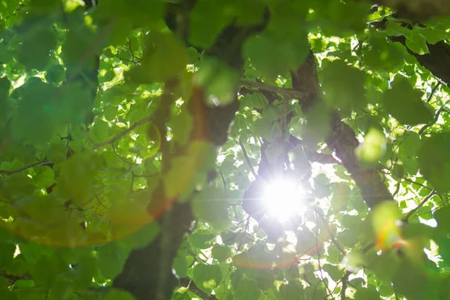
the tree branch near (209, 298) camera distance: 1.9 metres
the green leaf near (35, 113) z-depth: 0.8 metres
